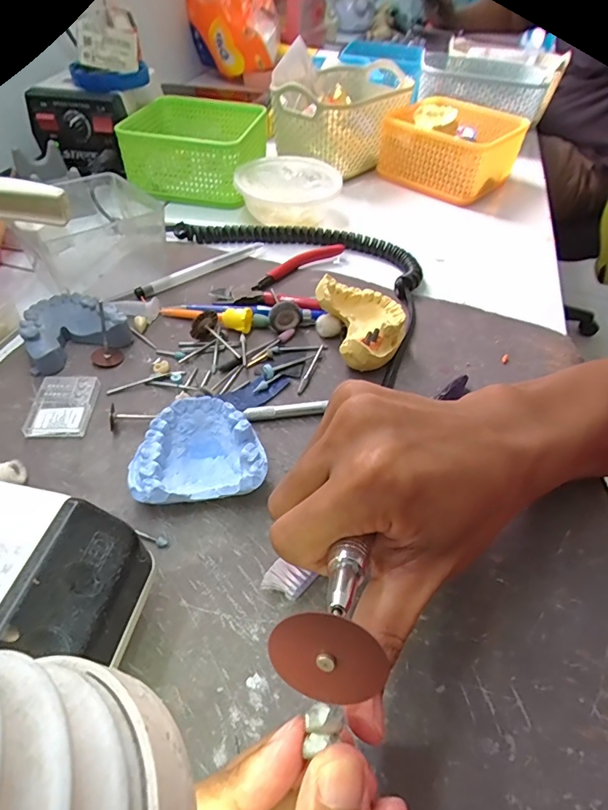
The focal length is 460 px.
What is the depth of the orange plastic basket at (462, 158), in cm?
55.6
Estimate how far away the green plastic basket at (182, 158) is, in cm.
51.2
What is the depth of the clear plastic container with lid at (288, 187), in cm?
46.8
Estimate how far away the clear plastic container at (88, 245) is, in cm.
38.4
